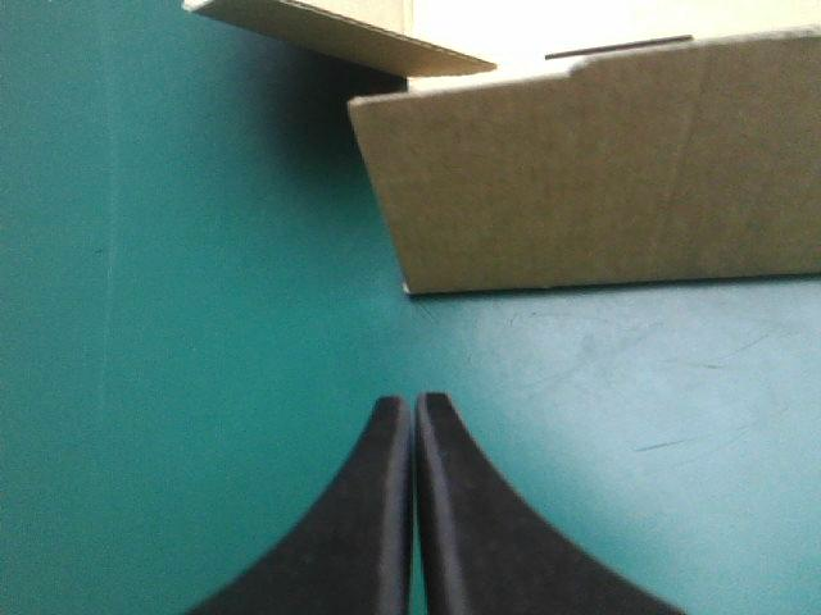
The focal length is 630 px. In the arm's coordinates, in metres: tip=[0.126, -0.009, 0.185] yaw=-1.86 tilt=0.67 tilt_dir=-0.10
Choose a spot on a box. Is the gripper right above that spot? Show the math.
Box: pixel (599, 141)
Going straight down, the gripper lands at: (462, 453)
Gap right in the picture ≈ 0.047 m
Gap up in the picture ≈ 0.077 m
Picture right, in the arm's axes = (cos(yaw), sin(yaw)) = (cos(-1.86), sin(-1.86)) = (-0.285, -0.958)
Picture up, in the arm's axes = (-sin(yaw), cos(yaw)) = (0.958, -0.285)
Move = gap right × picture right + gap up × picture up = 0.047 × (-0.285, -0.958) + 0.077 × (0.958, -0.285) = (0.060, -0.067) m
Goal = tip + move = (0.126, -0.009) + (0.060, -0.067) = (0.186, -0.076) m
Distance to move = √(0.060² + (-0.067)²) = 0.090 m
Lined up (within 0.02 m)? 0.090 ≥ 0.02, so no
